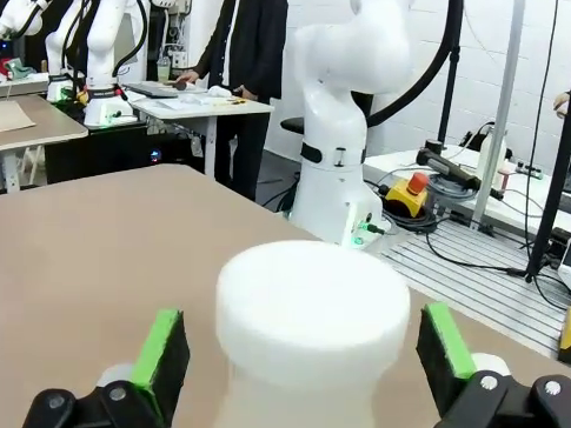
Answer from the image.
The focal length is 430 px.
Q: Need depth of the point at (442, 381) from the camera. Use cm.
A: 11.4 centimeters
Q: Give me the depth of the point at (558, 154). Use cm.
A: 54.9 centimeters
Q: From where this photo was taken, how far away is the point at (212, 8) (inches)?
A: 166.3 inches
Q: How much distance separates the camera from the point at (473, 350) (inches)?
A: 13.1 inches
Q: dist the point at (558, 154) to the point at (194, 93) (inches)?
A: 76.3 inches
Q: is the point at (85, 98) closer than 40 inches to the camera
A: No
